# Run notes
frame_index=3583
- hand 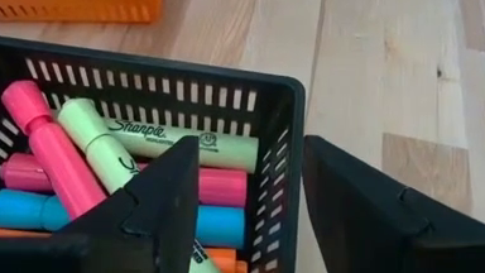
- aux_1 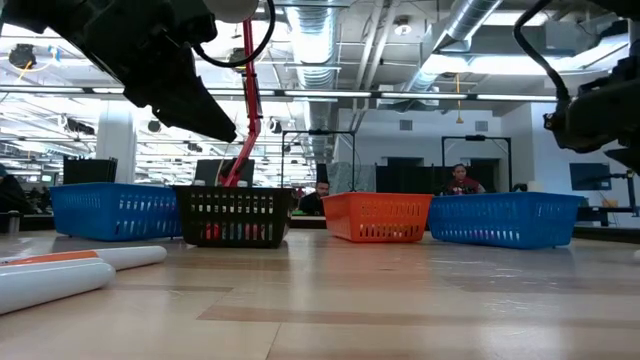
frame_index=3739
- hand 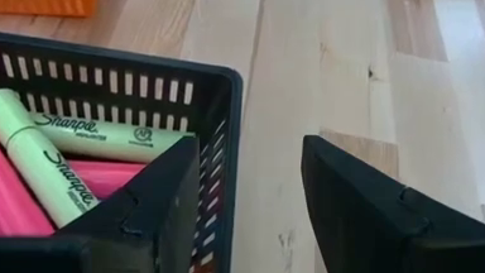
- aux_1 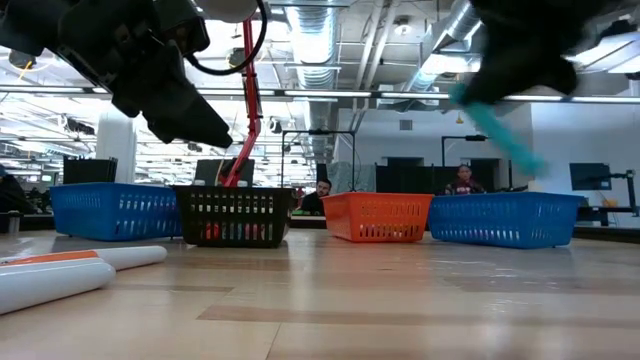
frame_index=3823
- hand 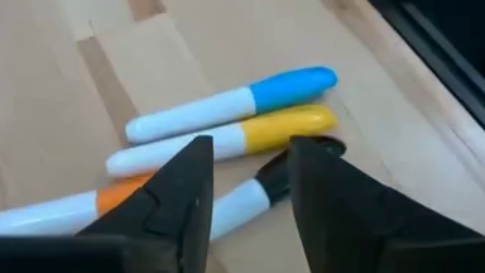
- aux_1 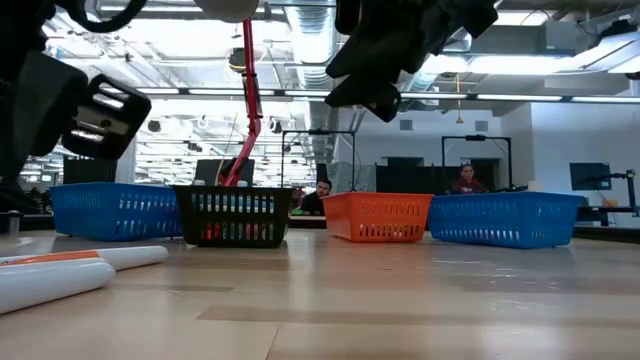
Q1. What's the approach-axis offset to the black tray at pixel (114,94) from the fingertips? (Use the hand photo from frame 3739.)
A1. Approximately 3.2 inches.

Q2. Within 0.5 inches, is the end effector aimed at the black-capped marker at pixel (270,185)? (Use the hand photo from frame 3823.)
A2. No

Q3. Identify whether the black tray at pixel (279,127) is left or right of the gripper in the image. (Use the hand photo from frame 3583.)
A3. Right for the black tray at pixel (279,127).

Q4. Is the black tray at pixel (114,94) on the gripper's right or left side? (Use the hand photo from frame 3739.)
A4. My answer: left.

